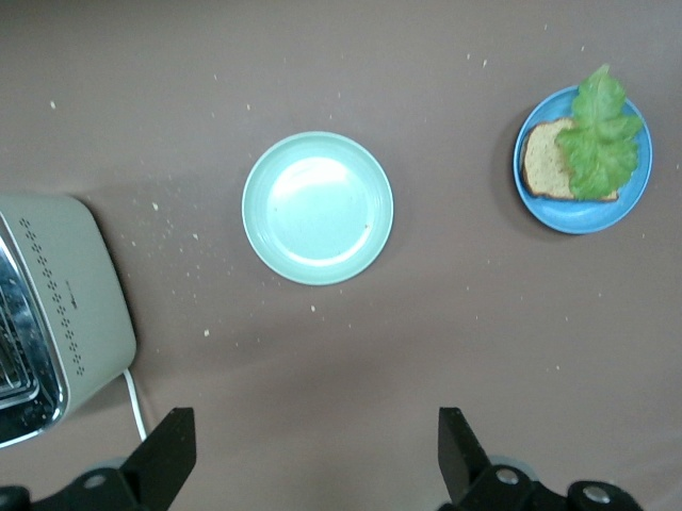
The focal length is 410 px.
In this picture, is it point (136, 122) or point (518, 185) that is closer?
point (136, 122)

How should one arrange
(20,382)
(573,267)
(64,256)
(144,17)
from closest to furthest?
1. (20,382)
2. (64,256)
3. (144,17)
4. (573,267)

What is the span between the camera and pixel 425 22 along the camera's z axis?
0.55 metres

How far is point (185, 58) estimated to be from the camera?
53.0 cm

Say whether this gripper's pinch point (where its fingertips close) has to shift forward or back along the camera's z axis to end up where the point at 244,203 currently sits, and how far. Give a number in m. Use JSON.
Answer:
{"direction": "forward", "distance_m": 0.374}

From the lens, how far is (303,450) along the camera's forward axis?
23.79 inches

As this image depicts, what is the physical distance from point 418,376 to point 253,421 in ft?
0.81

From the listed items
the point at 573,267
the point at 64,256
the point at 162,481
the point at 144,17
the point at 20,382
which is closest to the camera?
the point at 162,481

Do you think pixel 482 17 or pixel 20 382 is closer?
pixel 20 382

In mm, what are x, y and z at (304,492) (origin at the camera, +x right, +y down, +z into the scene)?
(-60, 347, 612)

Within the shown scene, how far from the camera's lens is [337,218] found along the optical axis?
22.17 inches

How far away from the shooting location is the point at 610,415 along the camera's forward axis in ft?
2.08

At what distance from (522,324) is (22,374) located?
607 mm

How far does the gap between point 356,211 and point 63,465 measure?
545 millimetres

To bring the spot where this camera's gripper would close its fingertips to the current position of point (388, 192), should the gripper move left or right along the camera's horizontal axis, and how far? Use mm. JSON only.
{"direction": "right", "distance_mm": 69}

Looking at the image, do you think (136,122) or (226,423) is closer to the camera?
(136,122)

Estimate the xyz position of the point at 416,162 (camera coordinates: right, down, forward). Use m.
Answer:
(0.099, -0.135, 0.570)

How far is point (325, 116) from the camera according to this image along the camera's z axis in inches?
21.77

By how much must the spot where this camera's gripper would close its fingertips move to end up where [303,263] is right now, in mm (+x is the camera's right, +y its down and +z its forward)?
(-46, -57, 401)

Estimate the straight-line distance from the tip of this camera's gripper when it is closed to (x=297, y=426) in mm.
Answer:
474

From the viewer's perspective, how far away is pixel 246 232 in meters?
0.54

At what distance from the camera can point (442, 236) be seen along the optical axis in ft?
1.92

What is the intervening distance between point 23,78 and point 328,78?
38.6cm

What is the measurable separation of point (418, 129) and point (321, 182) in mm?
152

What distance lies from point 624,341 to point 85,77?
2.770 feet

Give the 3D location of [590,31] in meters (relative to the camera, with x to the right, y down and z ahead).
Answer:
(0.342, -0.317, 0.567)

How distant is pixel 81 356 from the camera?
0.43 meters
